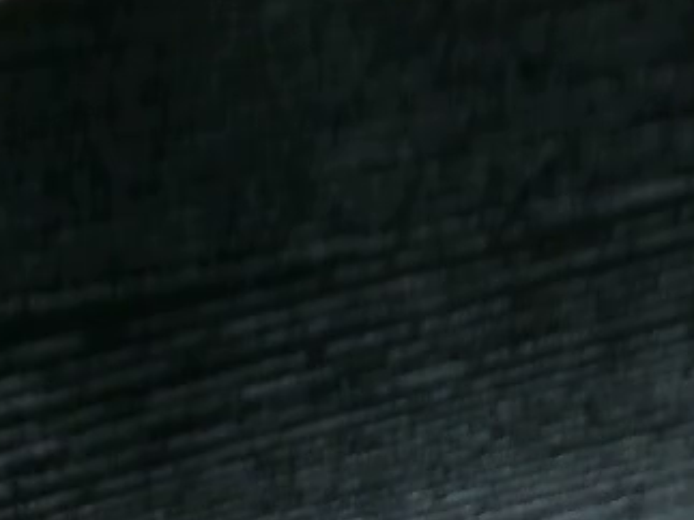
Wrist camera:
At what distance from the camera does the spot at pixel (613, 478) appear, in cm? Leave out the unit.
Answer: 23.8
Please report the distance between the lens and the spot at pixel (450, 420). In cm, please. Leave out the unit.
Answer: 23.5
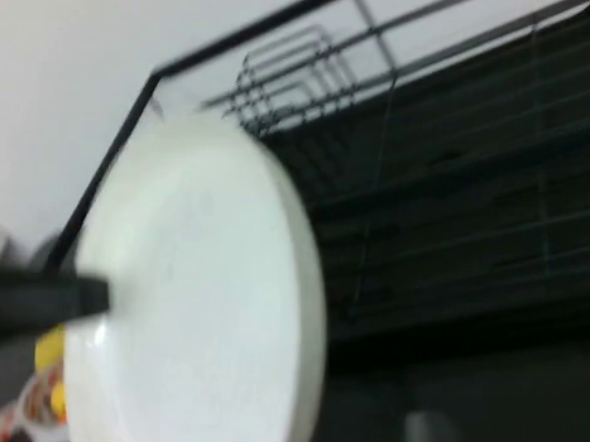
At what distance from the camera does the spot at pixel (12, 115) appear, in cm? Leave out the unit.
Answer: 82.1
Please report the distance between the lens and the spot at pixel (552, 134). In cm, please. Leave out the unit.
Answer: 36.5
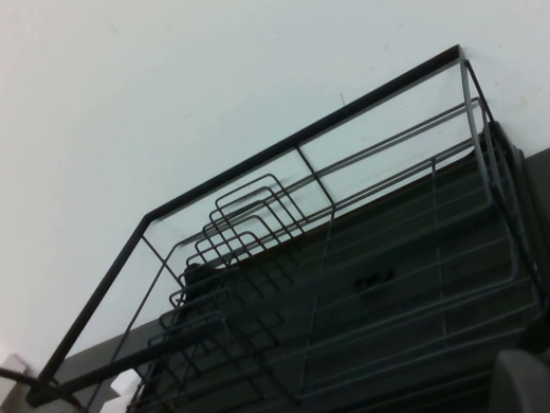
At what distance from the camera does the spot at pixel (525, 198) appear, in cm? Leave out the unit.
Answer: 54.3
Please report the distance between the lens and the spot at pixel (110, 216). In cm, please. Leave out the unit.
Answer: 79.0
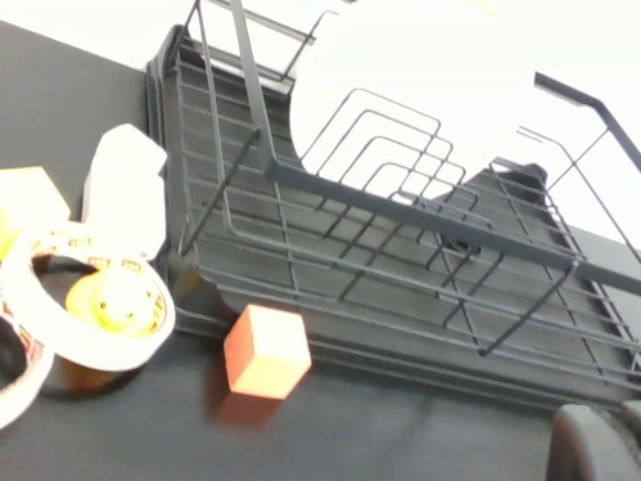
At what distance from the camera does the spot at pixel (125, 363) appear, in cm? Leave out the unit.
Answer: 39.6
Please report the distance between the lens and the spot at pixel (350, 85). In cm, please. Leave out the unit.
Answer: 58.6
